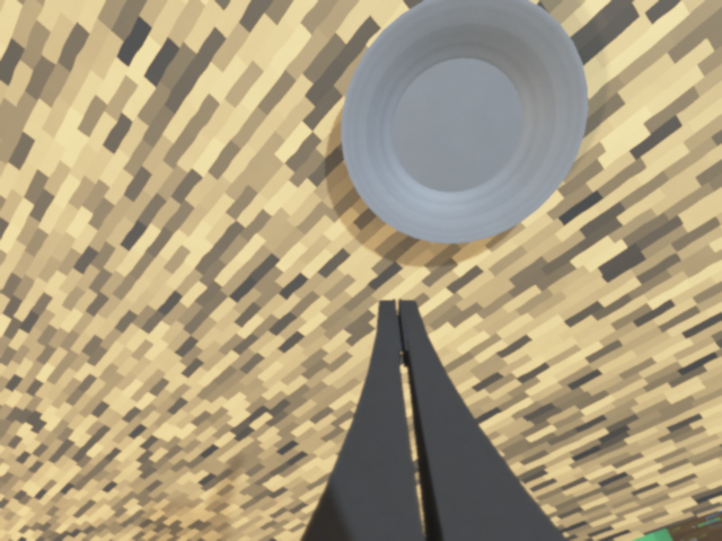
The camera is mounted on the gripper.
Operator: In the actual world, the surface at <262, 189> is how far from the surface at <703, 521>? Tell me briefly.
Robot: I'd say 226.3 cm.
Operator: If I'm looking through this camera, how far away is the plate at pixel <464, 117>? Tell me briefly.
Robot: It's 27.0 cm away.
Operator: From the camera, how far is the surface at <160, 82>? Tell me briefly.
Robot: That's 27.6 cm.
